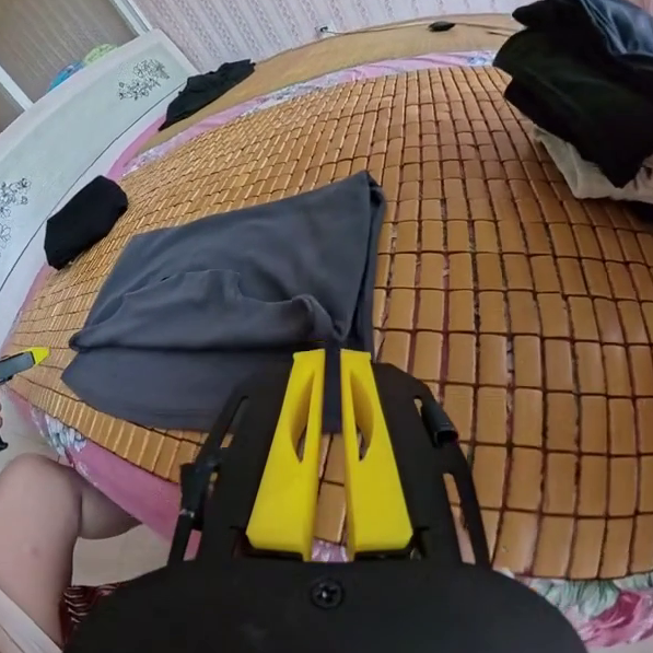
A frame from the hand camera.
- depth at the point at (123, 129): 1.08 m
- Distance (the point at (142, 165), the point at (307, 96)): 0.64 m
- the point at (503, 220) ↔ the point at (230, 337) distance: 0.26 m
- depth reading for the point at (142, 165): 0.86 m
- viewer distance to the point at (503, 220): 0.24 m
